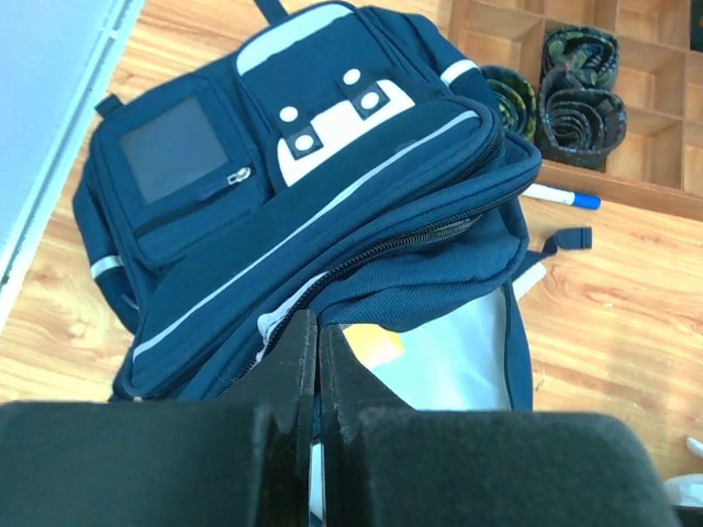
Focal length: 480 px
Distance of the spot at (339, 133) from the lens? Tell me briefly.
The spot at (339, 133) sits 41.2 centimetres from the camera.
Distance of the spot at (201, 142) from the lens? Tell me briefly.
The spot at (201, 142) sits 41.3 centimetres from the camera.
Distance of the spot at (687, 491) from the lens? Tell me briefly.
The spot at (687, 491) sits 47.3 centimetres from the camera.
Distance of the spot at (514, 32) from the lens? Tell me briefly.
The spot at (514, 32) sits 56.0 centimetres from the camera.
